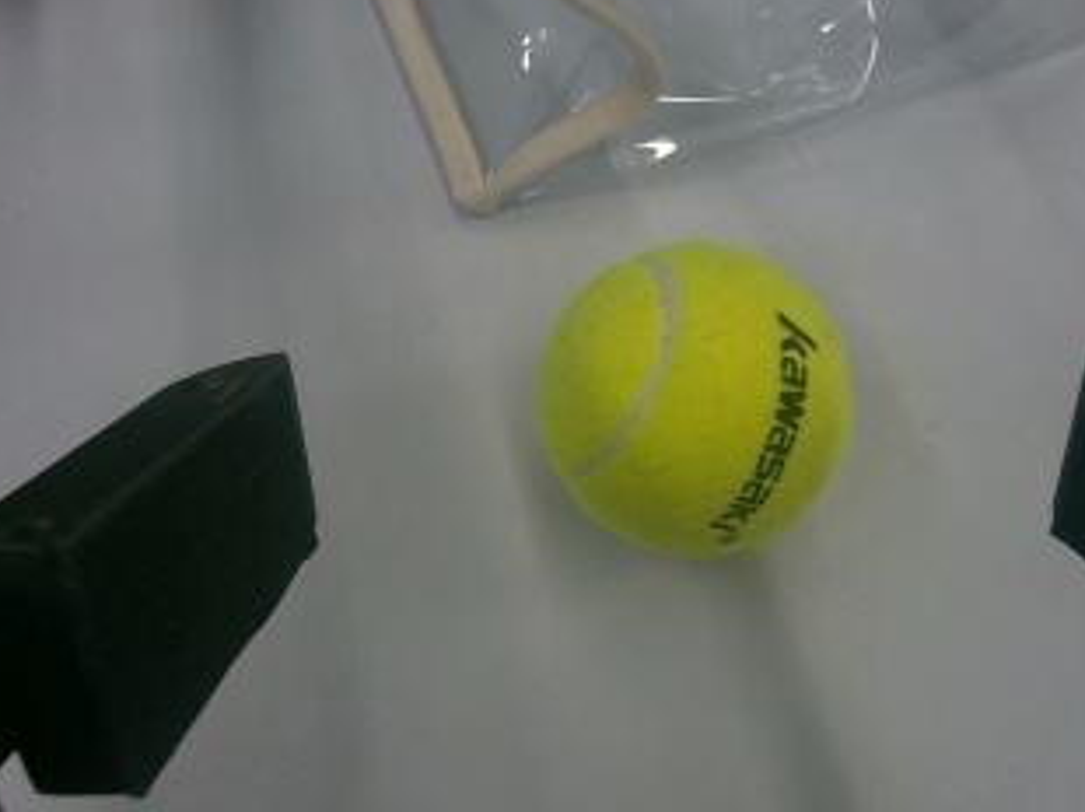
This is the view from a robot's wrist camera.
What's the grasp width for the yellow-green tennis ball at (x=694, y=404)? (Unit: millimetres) 61 mm
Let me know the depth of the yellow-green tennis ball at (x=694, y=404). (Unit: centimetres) 13.6 cm
